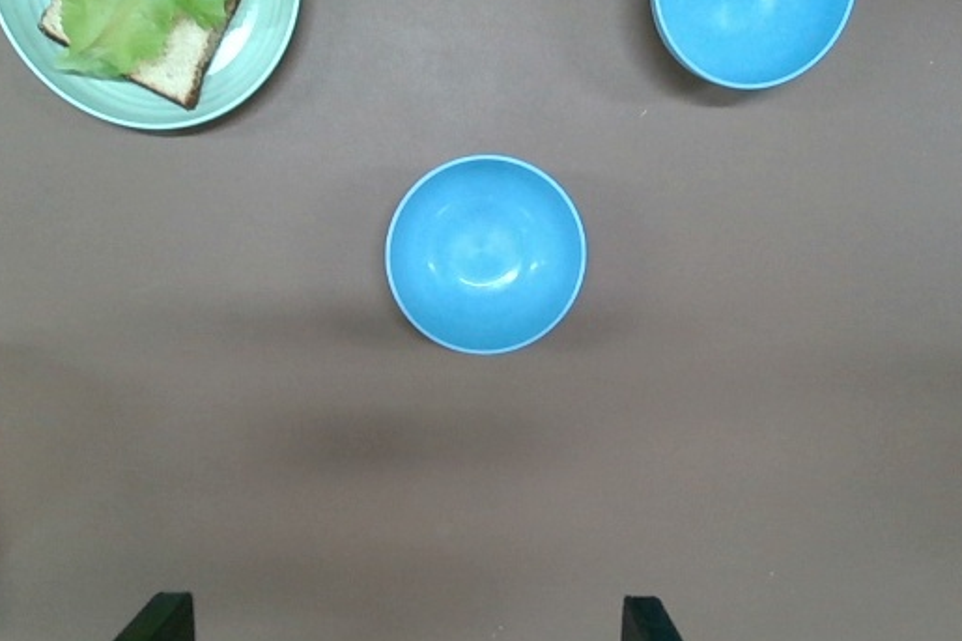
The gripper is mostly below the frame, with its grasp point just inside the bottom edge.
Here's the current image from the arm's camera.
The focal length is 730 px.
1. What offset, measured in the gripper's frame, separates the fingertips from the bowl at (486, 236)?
Right 0.030 m; up 0.103 m; forward 0.368 m.
